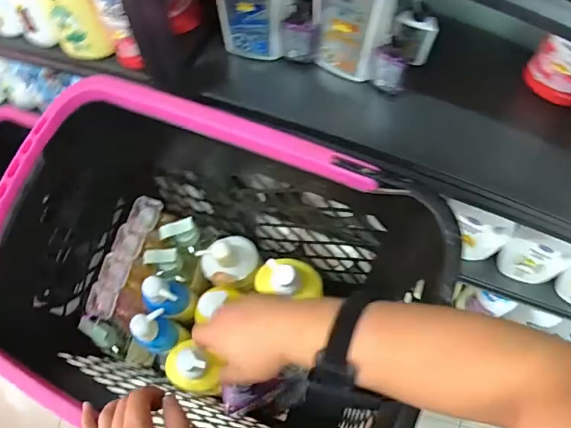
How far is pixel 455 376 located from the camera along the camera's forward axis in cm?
30.6

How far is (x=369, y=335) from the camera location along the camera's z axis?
0.349 meters

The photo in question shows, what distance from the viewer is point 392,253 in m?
0.612

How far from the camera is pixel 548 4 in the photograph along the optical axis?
305 millimetres

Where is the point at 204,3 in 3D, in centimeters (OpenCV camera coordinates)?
(-15.1, -33.4, 71.6)

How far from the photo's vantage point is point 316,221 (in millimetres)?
1017

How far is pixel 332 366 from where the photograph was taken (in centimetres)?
36.1

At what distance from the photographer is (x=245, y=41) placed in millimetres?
651

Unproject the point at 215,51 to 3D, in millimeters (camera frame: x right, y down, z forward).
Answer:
(-121, -248, 712)

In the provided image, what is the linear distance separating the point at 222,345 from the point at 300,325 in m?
0.104

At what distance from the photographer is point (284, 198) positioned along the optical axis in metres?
0.929

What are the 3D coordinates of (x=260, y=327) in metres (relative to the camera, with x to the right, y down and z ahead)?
(-0.024, 0.096, 0.409)

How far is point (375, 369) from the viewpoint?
342 millimetres
